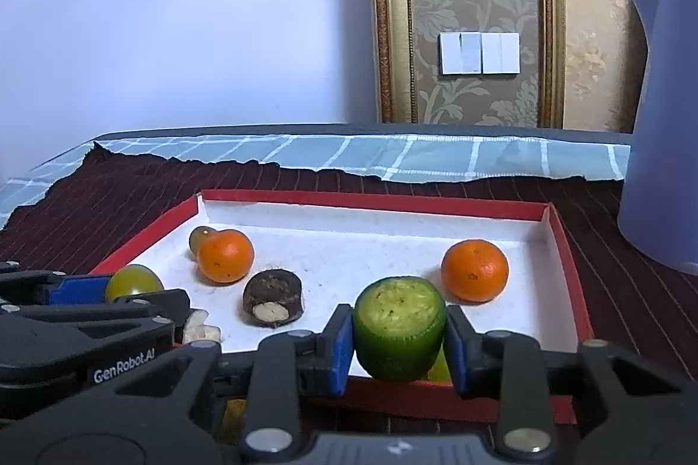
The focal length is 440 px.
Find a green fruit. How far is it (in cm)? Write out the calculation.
Position in the image: (400, 313)
Endpoints: (398, 277), (398, 380)
Size in pixels = 380 - 277 = 103 px
Real size ≈ 3.3 cm
Depth = focal length · real size / size in pixels = 440 · 3.3 / 103 = 14.1 cm
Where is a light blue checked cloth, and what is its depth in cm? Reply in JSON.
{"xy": [410, 158], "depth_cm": 55.2}
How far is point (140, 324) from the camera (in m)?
0.129
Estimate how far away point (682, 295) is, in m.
0.267
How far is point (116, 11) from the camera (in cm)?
86.2
